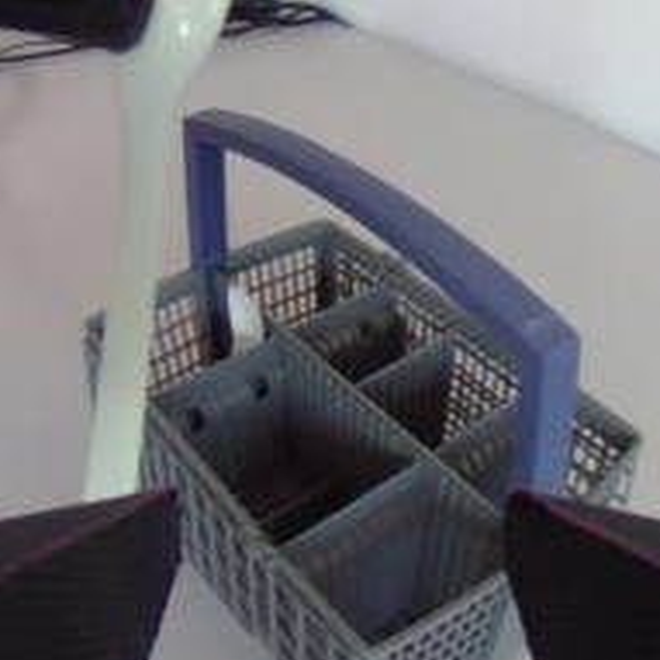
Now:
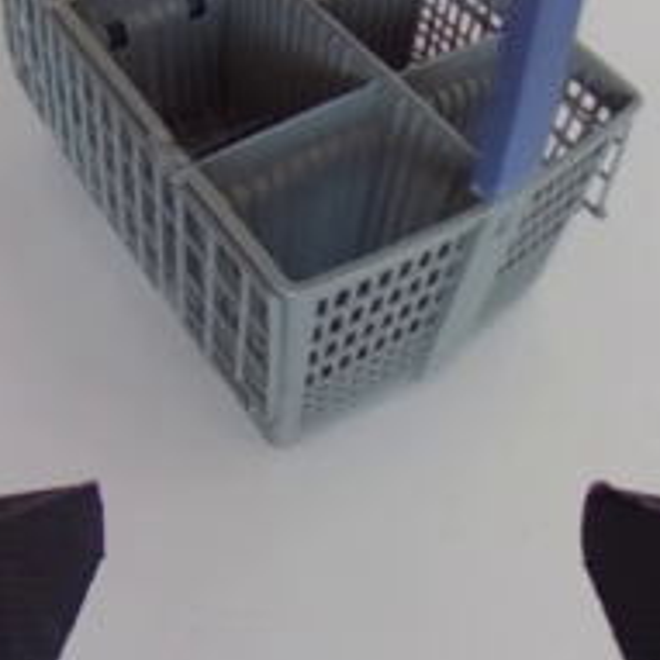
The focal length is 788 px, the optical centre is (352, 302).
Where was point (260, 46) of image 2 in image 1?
[319, 423]
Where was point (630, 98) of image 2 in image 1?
[633, 438]
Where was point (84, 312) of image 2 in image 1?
[185, 650]
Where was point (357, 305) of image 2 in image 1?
[421, 649]
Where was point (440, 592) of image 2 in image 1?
out of view
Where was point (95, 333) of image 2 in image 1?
out of view
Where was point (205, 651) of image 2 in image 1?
out of view
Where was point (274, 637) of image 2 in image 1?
out of view
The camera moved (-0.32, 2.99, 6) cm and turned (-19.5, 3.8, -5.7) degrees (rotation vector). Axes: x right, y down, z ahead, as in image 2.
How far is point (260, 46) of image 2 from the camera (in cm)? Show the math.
In image 1: (319, 423)
Lens distortion: too large to triangulate
Estimated depth ≈ 29.6 cm
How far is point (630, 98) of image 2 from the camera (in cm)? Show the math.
In image 1: (633, 438)
Lens distortion: too large to triangulate
Estimated depth ≈ 25.2 cm
